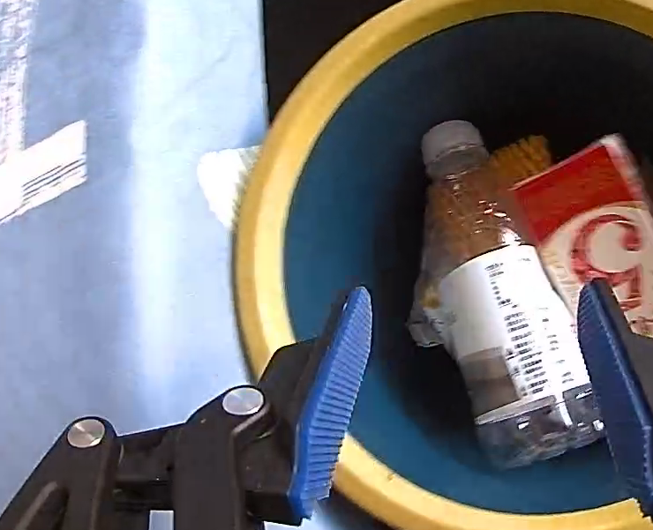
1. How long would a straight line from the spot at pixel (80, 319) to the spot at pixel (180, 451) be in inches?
5.2
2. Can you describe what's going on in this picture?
A black gripper with blue ridged fingertips is held over a round, yellow-rimmed bin containing a clear bottle, a red and cream box and other bits, next to a light blue surface.
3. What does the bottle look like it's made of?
Clear plastic
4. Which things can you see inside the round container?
A bottle, a red and cream box, something orange-yellow and ridged
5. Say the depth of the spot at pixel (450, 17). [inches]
8.1
